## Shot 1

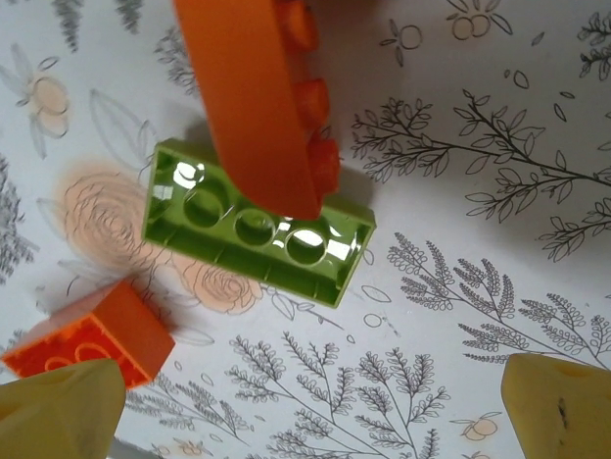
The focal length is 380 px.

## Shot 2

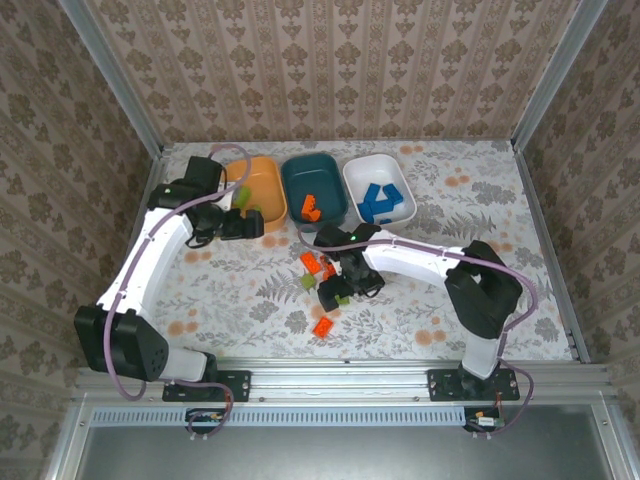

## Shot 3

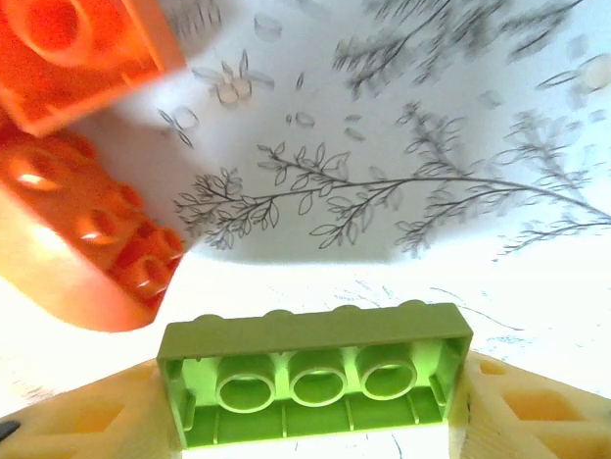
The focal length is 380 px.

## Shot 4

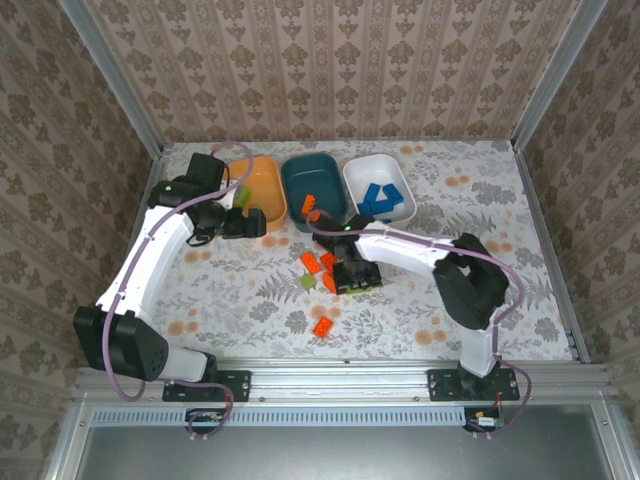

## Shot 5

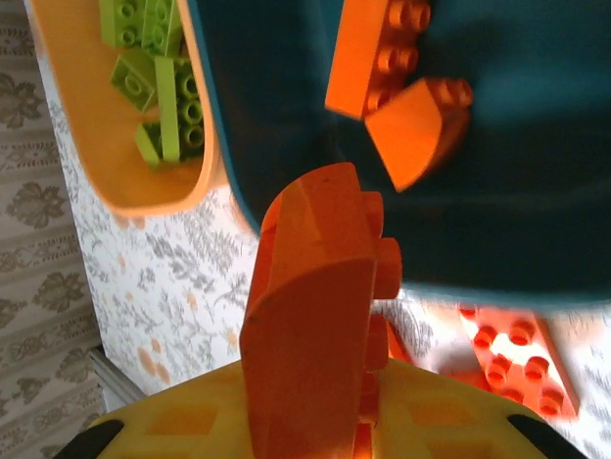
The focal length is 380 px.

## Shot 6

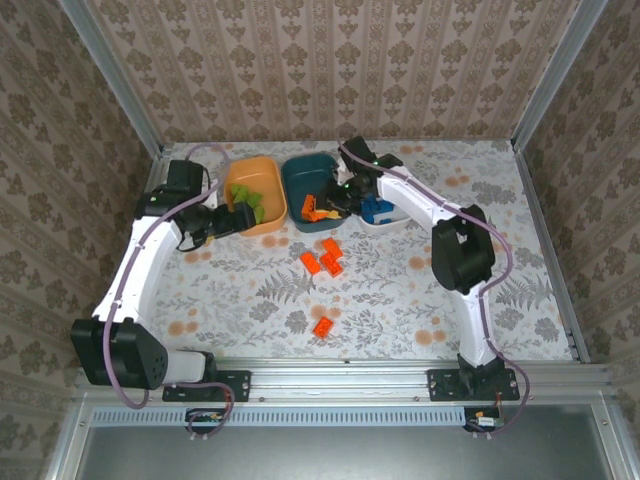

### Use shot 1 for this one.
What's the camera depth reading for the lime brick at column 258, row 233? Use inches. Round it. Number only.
5

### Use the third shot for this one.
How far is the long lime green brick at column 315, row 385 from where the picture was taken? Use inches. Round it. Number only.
3

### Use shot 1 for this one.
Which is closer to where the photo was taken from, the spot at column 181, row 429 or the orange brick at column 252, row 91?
orange brick at column 252, row 91

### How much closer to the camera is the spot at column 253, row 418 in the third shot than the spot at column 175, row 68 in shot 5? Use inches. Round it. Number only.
5

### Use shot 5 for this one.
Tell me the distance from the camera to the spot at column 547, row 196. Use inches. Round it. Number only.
6

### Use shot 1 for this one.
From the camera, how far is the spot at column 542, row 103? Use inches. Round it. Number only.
4

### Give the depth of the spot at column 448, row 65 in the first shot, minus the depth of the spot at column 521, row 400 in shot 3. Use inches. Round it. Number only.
1

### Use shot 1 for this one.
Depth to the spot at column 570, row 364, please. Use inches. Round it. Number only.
3

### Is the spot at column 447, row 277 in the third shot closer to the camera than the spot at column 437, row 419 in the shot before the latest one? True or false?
false

